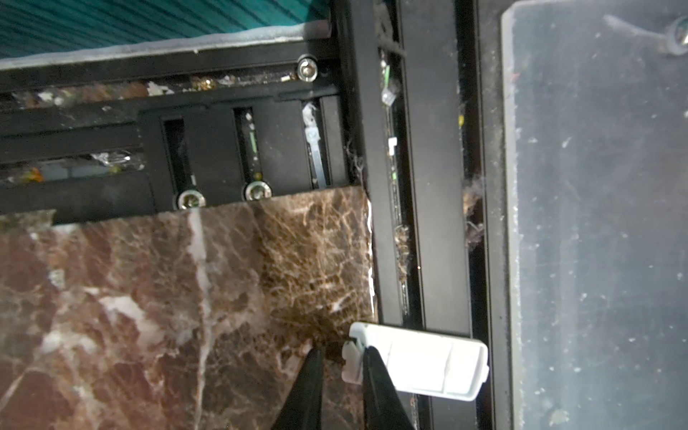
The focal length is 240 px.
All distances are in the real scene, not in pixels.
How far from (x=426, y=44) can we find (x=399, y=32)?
0.011 meters

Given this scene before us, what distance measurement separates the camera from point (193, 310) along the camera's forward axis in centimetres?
9.5

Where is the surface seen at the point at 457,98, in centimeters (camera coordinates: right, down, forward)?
(4.6, -4.6, 9.6)

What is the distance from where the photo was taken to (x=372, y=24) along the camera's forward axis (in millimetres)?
90

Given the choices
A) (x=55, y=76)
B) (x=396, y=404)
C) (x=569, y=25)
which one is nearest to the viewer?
(x=396, y=404)

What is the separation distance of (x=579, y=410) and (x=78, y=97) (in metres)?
0.290

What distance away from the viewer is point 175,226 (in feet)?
0.299

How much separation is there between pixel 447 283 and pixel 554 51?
95 millimetres

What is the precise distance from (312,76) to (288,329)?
0.407 ft

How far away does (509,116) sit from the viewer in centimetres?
9.5

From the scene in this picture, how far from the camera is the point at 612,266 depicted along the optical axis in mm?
106

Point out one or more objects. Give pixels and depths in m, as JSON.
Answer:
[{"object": "battery cover", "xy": [429, 362], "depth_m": 0.103}]

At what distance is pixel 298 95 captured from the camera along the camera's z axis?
0.106 metres

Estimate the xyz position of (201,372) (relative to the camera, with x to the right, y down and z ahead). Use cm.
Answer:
(-5.7, 5.7, 9.8)

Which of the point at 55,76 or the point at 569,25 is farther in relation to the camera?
the point at 55,76

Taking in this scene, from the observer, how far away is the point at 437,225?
0.100 meters

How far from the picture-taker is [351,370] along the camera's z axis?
0.101 metres

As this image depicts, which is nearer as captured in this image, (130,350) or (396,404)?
(396,404)
